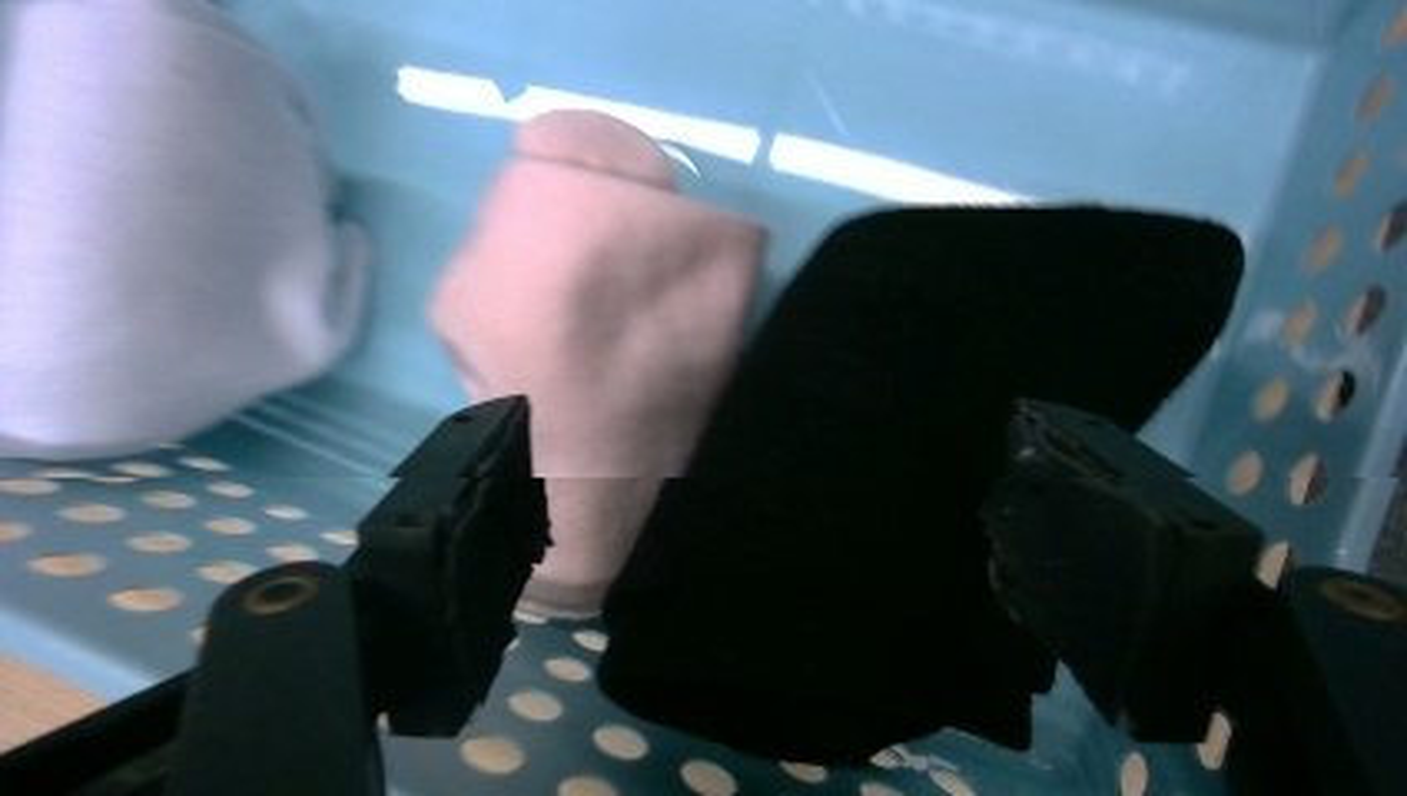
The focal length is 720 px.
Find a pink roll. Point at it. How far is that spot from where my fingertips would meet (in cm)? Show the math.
Where the fingertips would meet: at (759, 439), depth ≈ 11.2 cm
Pink roll: at (602, 316), depth ≈ 13.3 cm
Ahead = object depth - fingertip depth = 13.3 - 11.2 = 2.1 cm
Right of the fingertips ≈ -2.7 cm
Down from the fingertips ≈ -2.1 cm
Straight-line distance = √(ahead² + right² + down²) = √(2.1² + (-2.7)² + (-2.1)²) = 4.0 cm
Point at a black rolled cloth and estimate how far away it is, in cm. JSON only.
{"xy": [910, 482], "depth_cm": 14.6}
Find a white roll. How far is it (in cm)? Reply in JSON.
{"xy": [147, 217], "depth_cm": 13.1}
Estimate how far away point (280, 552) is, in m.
0.138
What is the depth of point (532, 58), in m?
0.184
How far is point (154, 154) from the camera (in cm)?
13.0
